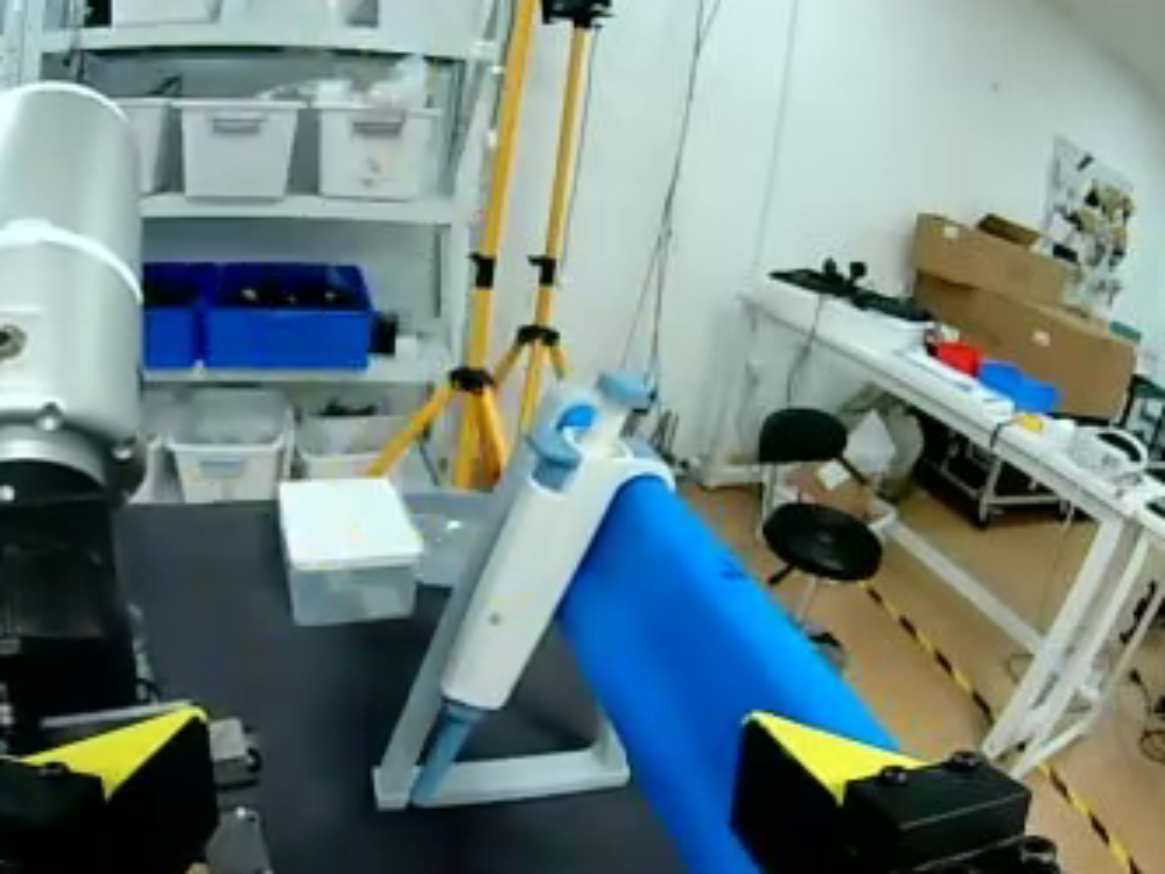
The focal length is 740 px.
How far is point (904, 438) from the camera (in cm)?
266.9
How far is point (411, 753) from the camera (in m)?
0.410
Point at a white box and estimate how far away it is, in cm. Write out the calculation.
Pixel: (344, 529)
Edge pixels: (285, 552), (421, 552)
Size in pixels = 421 - 285 = 136 px
Real size ~ 10.7 cm
Depth = focal length * real size / size in pixels = 740 * 10.7 / 136 = 58.2 cm
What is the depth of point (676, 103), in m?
2.288
